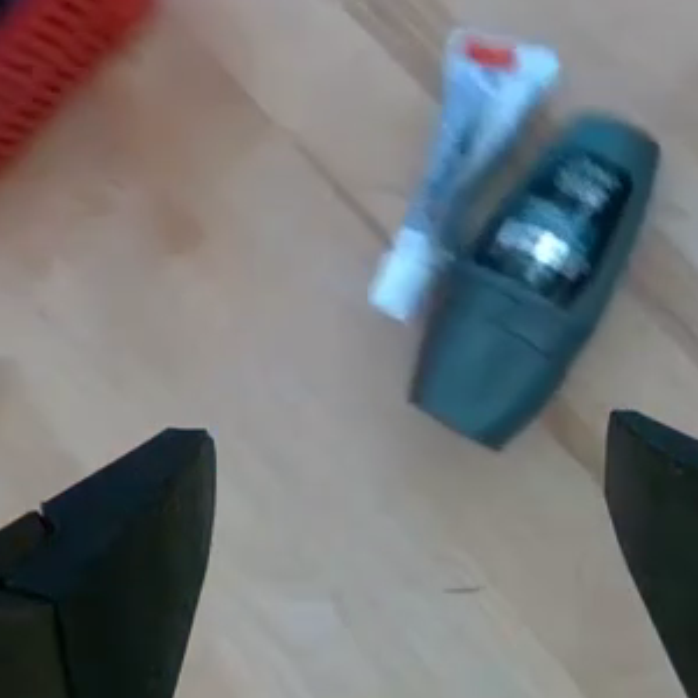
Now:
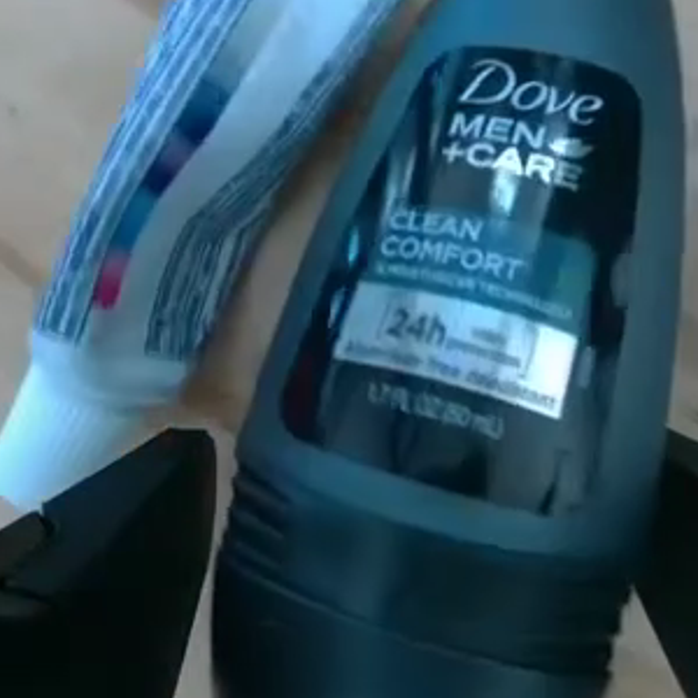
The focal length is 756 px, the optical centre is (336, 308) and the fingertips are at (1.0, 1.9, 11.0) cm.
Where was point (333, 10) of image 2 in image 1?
[508, 108]
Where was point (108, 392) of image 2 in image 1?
[424, 257]
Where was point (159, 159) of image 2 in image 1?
[457, 168]
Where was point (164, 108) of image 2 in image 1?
[453, 144]
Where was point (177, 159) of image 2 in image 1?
[464, 170]
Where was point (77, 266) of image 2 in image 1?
[418, 203]
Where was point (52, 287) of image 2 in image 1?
[412, 211]
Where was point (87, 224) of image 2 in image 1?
[428, 188]
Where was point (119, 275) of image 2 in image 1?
[437, 210]
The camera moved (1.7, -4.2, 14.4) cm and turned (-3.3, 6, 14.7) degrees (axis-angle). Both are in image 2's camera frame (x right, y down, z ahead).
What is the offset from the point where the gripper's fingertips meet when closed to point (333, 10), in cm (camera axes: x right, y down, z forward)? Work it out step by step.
Same point in image 1: (508, 108)
Lens distortion: too large to triangulate
Depth ≈ 9.9 cm
Right of the camera = (x - centre x) × depth / focal length = (333 - 336) × 9.9 / 756 = 0.0 cm
Down from the camera = (y - centre y) × depth / focal length = (10 - 308) × 9.9 / 756 = -3.9 cm
From the fingertips = (right, down, depth) - fingertips = (0.0, -3.9, 9.9) - (1.0, 1.9, 11.0) = (-1.0, -5.8, -1.1) cm
Would closing now pinch that exact spot? no
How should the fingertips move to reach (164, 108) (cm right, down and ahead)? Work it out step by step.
Same point in image 1: (453, 144)
Lens distortion: small
Corrected for the turn = (453, 144) rotated by (3.3, -6, -14.7) degrees = (324, 85)
Disparity in x = 324 - 164 = 160 px
Pixels from centre = 324 - 336 = -12 px
Depth = (focal length × move right - pixels from centre × move ahead) / disparity = (756 × 1.7 - (-12) × 14.4) / 160 = (1285.2 - (-172.8)) / 160 = 1458 / 160 = 9.1 cm
Right of the camera = (x - centre x) × depth / focal length = (164 - 336) × 9.1 / 756 = -2.1 cm
Down from the camera = (y - centre y) × depth / focal length = (108 - 308) × 9.1 / 756 = -2.4 cm
From the fingertips = (right, down, depth) - fingertips = (-2.1, -2.4, 9.1) - (1.0, 1.9, 11.0) = (-3.1, -4.3, -1.9) cm
Would closing now pinch that exact spot? no
